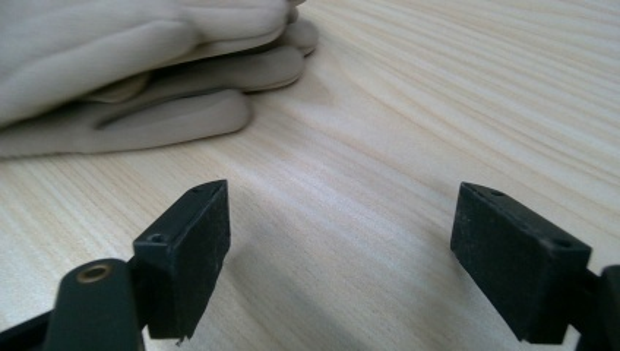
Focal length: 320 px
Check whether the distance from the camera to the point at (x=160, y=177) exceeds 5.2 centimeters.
Yes
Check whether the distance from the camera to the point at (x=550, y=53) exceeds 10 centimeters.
Yes
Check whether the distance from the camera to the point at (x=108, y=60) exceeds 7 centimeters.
Yes
